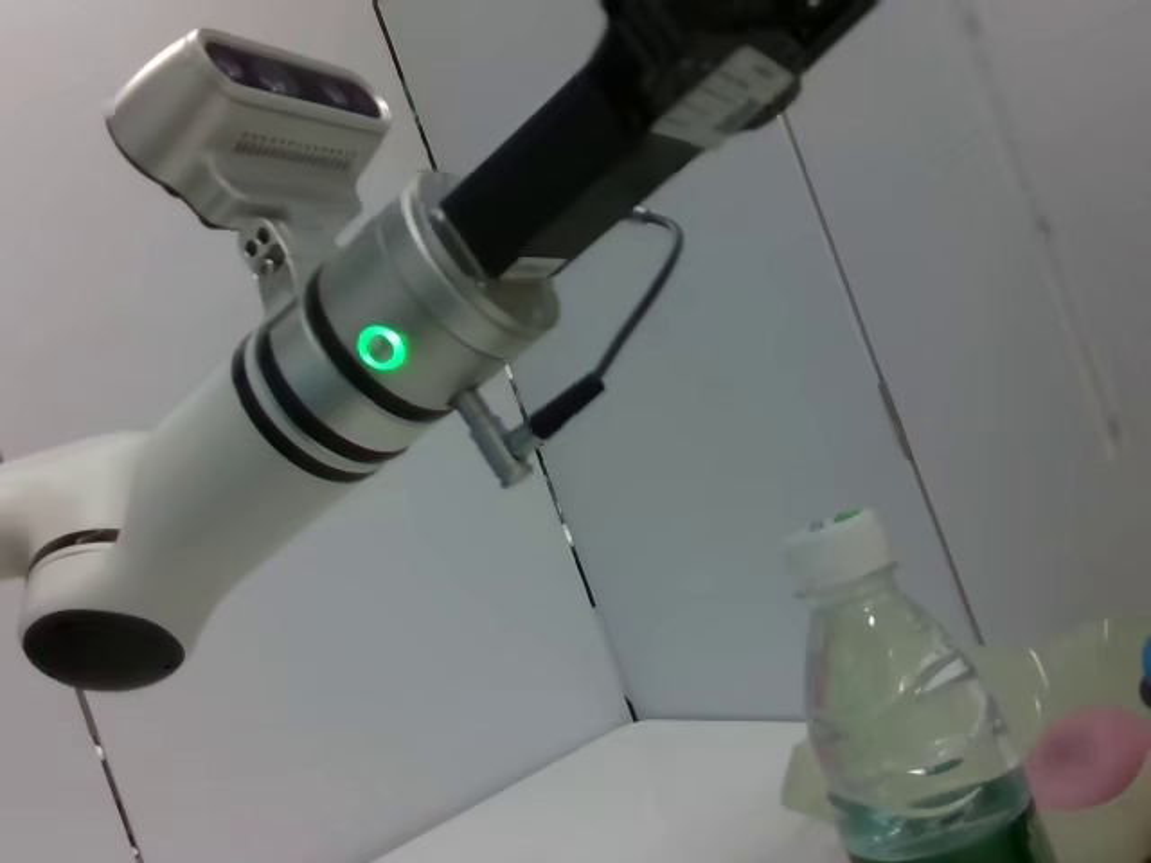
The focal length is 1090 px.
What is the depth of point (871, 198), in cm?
60.4
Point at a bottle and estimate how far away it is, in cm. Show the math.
Pixel: (921, 765)
Endpoints: (809, 737), (977, 677)
Apparent span = √((977 − 809)² + (737 − 677)²) = 178 px
Actual span ≈ 5.4 cm
Depth = focal length × actual span ÷ apparent span = 1090 × 5.4 ÷ 178 = 33.1 cm
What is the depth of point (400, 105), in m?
0.973
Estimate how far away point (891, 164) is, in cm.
58.8
